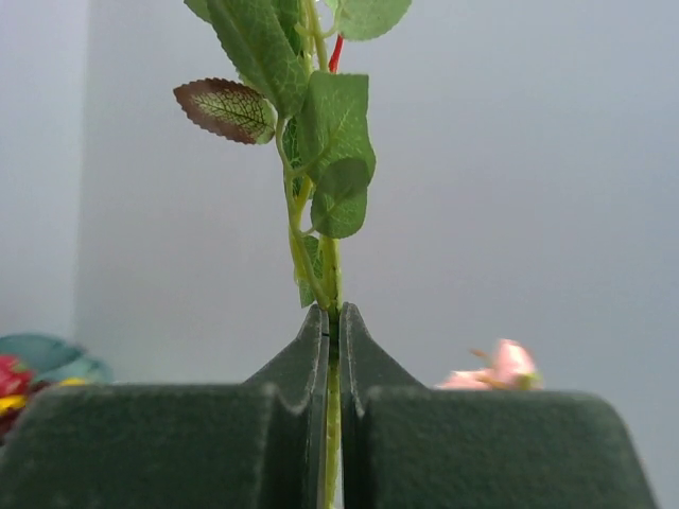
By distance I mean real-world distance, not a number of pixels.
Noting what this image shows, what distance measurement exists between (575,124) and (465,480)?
0.555 metres

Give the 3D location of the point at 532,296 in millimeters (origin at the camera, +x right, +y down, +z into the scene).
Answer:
(252, 49, 545)

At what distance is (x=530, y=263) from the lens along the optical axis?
537 mm

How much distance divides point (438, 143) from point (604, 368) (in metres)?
0.361

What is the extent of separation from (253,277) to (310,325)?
1.963 feet

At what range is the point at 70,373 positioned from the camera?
0.768 meters

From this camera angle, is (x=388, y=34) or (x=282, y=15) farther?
(x=388, y=34)

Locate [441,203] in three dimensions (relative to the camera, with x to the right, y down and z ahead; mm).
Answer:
(138, -76, 563)

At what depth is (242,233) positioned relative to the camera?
2.267 feet

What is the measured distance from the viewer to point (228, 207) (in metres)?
0.690

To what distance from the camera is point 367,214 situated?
605 millimetres

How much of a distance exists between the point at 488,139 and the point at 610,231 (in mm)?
183

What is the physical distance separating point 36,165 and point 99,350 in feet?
1.303

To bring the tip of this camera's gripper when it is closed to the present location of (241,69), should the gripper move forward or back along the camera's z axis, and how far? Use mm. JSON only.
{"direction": "back", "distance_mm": 35}

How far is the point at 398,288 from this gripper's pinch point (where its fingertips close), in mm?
471

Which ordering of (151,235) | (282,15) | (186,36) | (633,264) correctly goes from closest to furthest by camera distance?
(282,15), (633,264), (186,36), (151,235)

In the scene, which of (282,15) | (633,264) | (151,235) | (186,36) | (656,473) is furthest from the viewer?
(151,235)

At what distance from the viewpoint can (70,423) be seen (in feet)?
0.105

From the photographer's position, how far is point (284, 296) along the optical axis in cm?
68.5

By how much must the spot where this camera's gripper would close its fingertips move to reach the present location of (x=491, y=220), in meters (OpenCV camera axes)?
(0.200, -0.070, 0.394)

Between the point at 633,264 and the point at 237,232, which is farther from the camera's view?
the point at 237,232

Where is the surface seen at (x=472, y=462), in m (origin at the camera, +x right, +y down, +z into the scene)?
(0.010, 0.015, 0.030)

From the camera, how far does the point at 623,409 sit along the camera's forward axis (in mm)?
532

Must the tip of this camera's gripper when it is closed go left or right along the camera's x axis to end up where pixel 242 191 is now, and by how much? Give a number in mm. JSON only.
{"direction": "left", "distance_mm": 156}

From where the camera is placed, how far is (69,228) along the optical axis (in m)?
0.824

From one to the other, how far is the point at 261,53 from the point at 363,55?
50.2 cm

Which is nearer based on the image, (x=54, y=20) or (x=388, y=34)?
(x=388, y=34)
